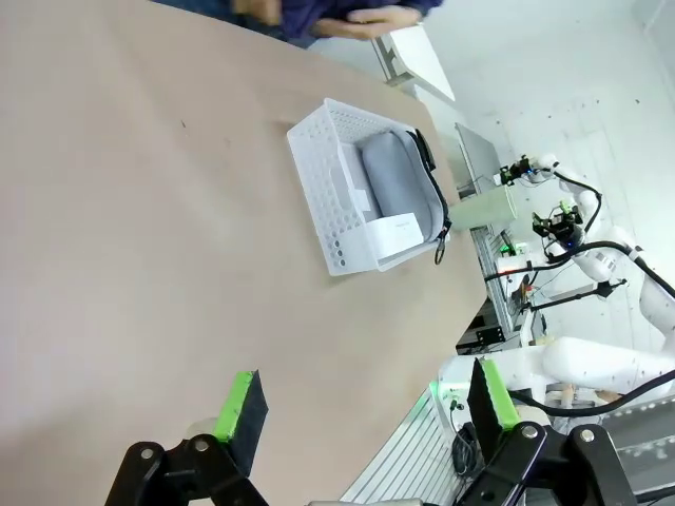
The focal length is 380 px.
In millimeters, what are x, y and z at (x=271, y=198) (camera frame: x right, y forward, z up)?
(-73, 416, 66)

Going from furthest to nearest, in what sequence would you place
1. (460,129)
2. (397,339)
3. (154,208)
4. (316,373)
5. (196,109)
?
(460,129) → (397,339) → (316,373) → (196,109) → (154,208)

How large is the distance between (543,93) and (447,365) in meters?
2.297

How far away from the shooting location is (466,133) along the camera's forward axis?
5.932ft

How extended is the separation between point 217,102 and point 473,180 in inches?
59.81

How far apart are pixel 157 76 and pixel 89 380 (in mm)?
283

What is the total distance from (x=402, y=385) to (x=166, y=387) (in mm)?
370

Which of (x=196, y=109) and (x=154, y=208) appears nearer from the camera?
(x=154, y=208)

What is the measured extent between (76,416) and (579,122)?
294.3 centimetres

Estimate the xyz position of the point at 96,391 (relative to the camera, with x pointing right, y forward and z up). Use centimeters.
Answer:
(-16.6, 21.7, -9.2)

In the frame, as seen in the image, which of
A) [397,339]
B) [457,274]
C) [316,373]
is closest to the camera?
[316,373]

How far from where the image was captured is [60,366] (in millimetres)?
200

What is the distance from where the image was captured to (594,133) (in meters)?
2.161

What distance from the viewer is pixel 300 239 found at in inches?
17.22

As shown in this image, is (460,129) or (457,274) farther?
(460,129)

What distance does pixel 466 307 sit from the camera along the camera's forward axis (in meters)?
0.861

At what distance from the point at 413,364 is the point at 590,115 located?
8.384 feet

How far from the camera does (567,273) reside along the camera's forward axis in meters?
2.289

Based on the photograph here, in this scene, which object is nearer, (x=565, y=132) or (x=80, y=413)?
(x=80, y=413)

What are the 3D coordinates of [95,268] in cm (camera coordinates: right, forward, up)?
(-17.6, 24.0, -0.7)

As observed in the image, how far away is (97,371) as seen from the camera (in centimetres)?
22.1

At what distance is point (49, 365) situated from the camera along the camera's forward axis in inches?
7.61

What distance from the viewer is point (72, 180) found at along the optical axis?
0.235m
